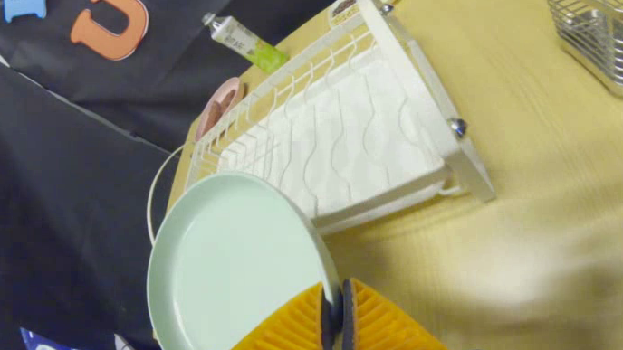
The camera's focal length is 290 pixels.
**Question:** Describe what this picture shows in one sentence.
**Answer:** A gripper with orange fingers holds a pale green plate beside a white wire dish rack on a light wooden table, with a tube and a metal wire basket nearby.

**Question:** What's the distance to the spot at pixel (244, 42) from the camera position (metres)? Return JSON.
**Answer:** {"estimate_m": 0.507}

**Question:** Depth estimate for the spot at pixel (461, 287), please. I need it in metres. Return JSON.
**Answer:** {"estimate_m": 0.175}

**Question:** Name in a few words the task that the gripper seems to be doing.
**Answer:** Placing a plate in a dish rack

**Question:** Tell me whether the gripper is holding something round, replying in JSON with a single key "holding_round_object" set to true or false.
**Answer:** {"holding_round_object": true}

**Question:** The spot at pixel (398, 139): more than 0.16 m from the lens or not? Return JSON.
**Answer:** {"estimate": true}

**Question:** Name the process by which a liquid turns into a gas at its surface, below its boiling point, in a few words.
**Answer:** Evaporation

